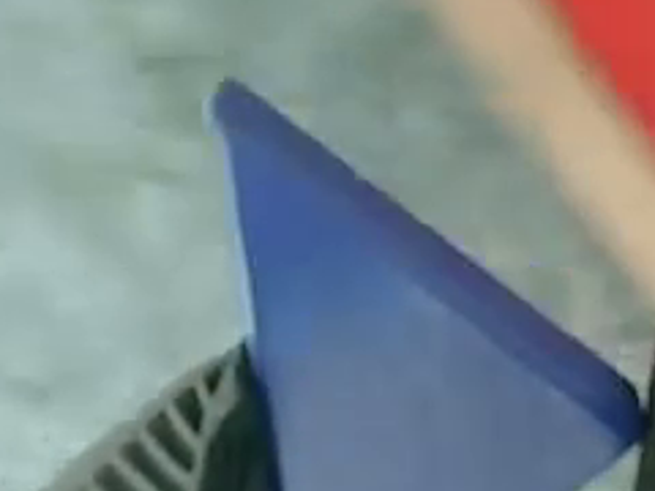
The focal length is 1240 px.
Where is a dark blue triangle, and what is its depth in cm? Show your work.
Location: (402, 418)
Edges: (259, 389), (568, 335)
Size in pixels = sqrt((568 - 259)^2 + (389 - 335)^2) = 314 px
Actual size ≈ 2.9 cm
Distance from the camera = focal length * actual size / size in pixels = 1240 * 2.9 / 314 = 11.5 cm
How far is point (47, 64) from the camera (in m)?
0.150
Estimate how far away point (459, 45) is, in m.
0.148
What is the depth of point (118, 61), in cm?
14.9
